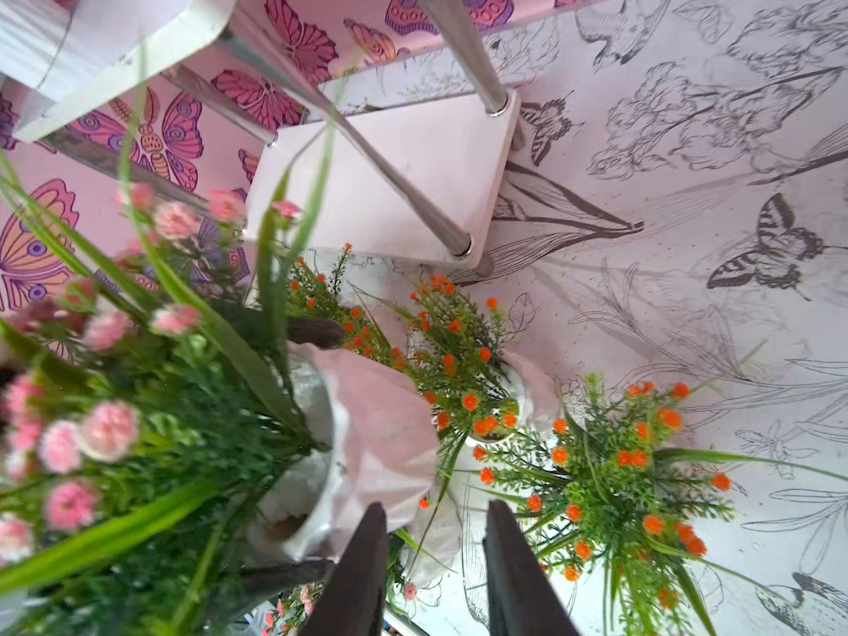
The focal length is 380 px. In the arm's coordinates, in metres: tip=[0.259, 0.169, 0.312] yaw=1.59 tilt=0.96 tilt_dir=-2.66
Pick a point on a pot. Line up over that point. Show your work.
Pot: at (365, 439)
Going straight down, the gripper lands at: (583, 491)
Gap right in the image ≈ -0.054 m
Gap up in the image ≈ 0.022 m
Image right, in the arm's axes = (cos(yaw), sin(yaw)) = (cos(1.59), sin(1.59)) = (-0.019, 1.000)
Image up, in the arm's axes = (-sin(yaw), cos(yaw)) = (-1.000, -0.019)
Move = gap right · image right + gap up · image up = -0.054 · (-0.019, 1.000) + 0.022 · (-1.000, -0.019) = (-0.021, -0.054) m
Target = tip + move = (0.259, 0.169) + (-0.021, -0.054) = (0.238, 0.115) m
Length of the move = √((-0.021)² + (-0.054)²) = 0.058 m
Lined up before the move (within 0.02 m)? 0.058 ≥ 0.02, so no
